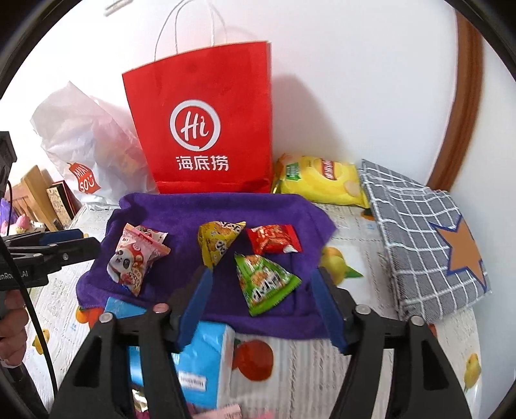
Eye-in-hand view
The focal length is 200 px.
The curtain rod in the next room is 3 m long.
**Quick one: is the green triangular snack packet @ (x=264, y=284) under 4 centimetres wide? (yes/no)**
No.

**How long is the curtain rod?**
3 m long.

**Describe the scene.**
Small snack packets lie on a purple cloth, on a surface covered with a pale fruit-patterned cloth. Behind them are a large red shopping bag, a white plastic bag and a yellow packet against a white wall. A checked cloth with a star is on the right, and black gripper jaws reach in from below.

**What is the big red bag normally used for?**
It is normally used for carrying shopping.

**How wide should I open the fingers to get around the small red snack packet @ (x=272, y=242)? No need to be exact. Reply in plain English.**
Looks like 4 centimetres.

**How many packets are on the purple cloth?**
There are four packets on the purple cloth.

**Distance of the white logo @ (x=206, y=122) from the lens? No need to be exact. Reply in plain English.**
The depth is 25 centimetres.

